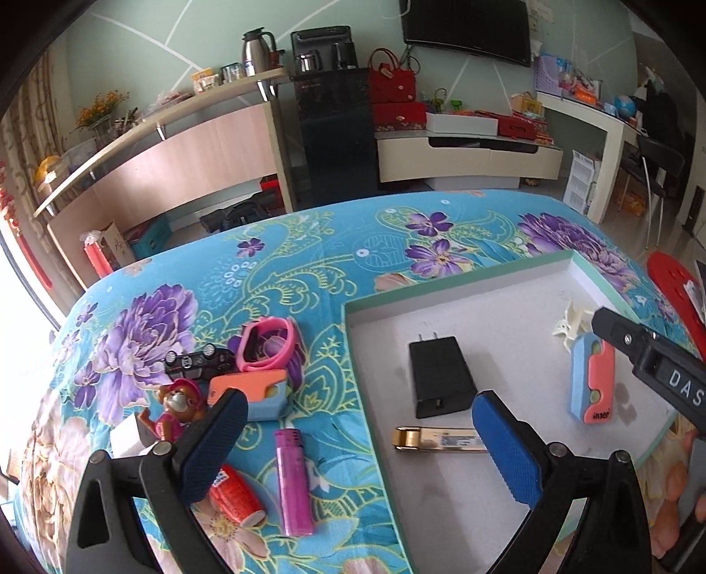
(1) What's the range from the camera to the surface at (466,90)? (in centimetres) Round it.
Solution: 117 centimetres
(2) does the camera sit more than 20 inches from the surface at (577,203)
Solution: Yes
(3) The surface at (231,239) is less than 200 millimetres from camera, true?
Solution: No
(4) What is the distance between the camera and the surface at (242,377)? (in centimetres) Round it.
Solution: 20 centimetres
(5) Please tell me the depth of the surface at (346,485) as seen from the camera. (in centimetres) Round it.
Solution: 15 centimetres
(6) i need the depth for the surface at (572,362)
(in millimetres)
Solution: 160 millimetres
